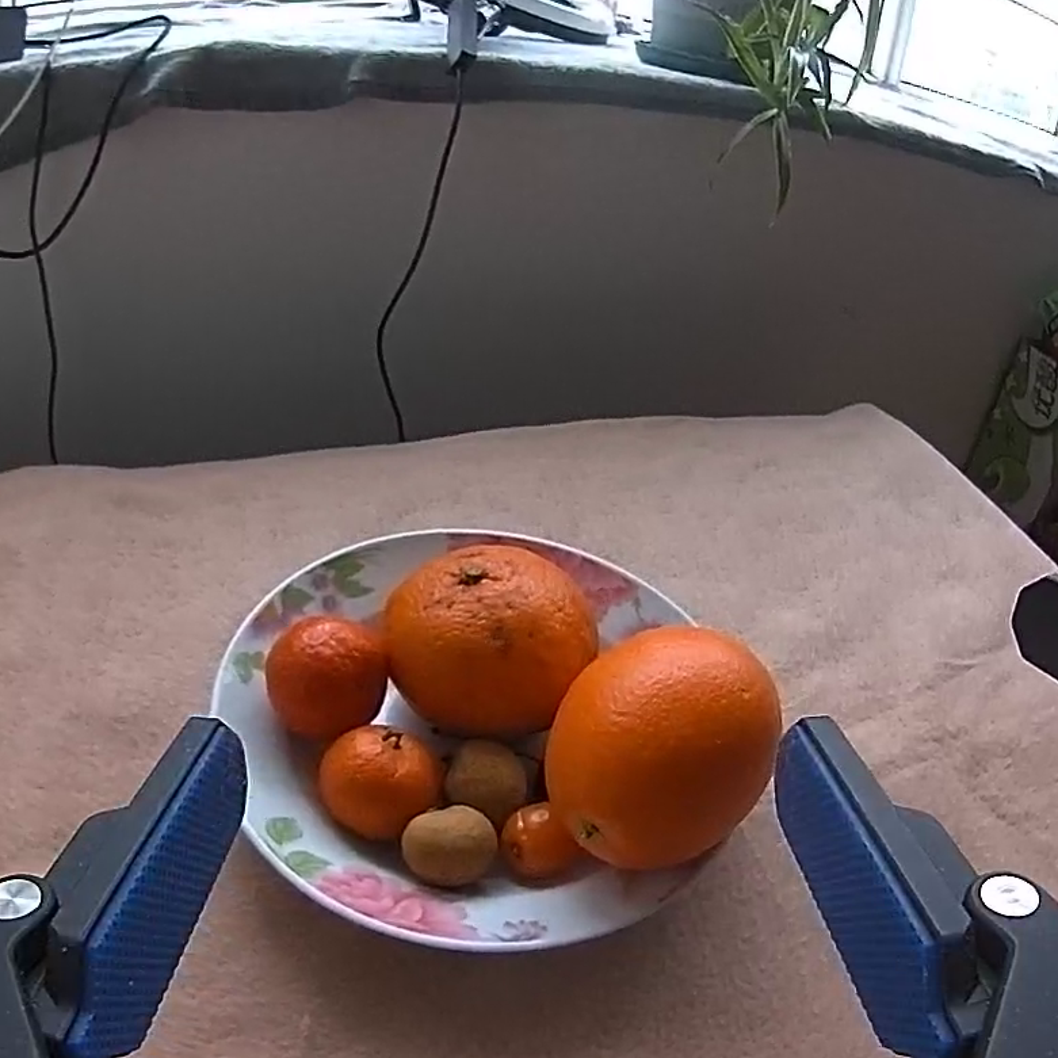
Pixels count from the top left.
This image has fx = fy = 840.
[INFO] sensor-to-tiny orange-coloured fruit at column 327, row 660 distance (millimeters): 248
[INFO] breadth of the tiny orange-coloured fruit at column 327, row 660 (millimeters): 39
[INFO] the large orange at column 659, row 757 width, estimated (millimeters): 70
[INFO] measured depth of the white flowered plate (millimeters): 216
